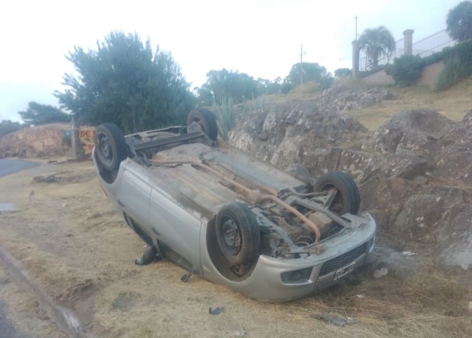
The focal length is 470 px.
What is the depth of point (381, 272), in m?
5.109
